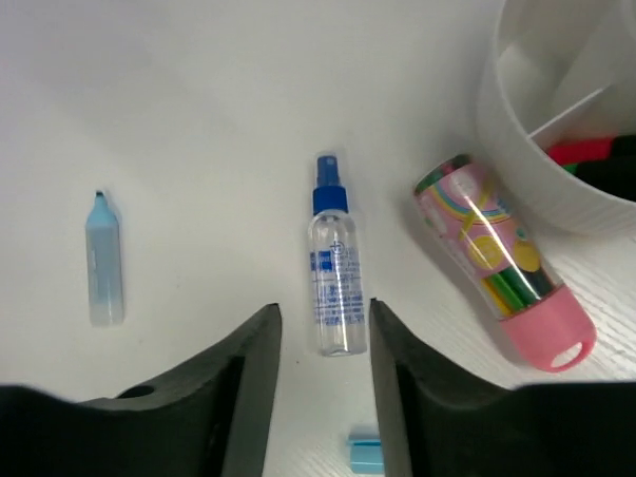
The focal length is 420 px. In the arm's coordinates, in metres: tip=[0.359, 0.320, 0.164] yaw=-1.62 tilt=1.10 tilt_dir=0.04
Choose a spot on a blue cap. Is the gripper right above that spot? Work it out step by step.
Blue cap: pixel (329, 195)
Going straight down, the gripper lands at: (368, 327)
Error right in the picture ≈ -0.019 m
Error up in the picture ≈ 0.081 m
Picture right, in the arm's axes = (cos(yaw), sin(yaw)) = (cos(-1.62), sin(-1.62)) = (-0.049, -0.999)
Picture up, in the arm's axes = (-sin(yaw), cos(yaw)) = (0.999, -0.049)
Move = error right × picture right + error up × picture up = -0.019 × (-0.049, -0.999) + 0.081 × (0.999, -0.049) = (0.082, 0.015) m
New position = tip + move = (0.359, 0.320) + (0.082, 0.015) = (0.441, 0.335) m
Distance to move = √(0.082² + 0.015²) = 0.083 m
Lined up (within 0.02 m)? 0.083 ≥ 0.02, so no
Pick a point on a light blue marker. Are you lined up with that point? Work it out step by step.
Light blue marker: pixel (103, 264)
Going straight down, the gripper lands at: (368, 327)
Error right in the picture ≈ -0.194 m
Error up in the picture ≈ 0.049 m
Picture right, in the arm's axes = (cos(yaw), sin(yaw)) = (cos(-1.62), sin(-1.62)) = (-0.049, -0.999)
Picture up, in the arm's axes = (-sin(yaw), cos(yaw)) = (0.999, -0.049)
Move = error right × picture right + error up × picture up = -0.194 × (-0.049, -0.999) + 0.049 × (0.999, -0.049) = (0.058, 0.191) m
New position = tip + move = (0.359, 0.320) + (0.058, 0.191) = (0.417, 0.511) m
Distance to move = √(0.058² + 0.191²) = 0.200 m
Lined up (within 0.02 m)? 0.200 ≥ 0.02, so no
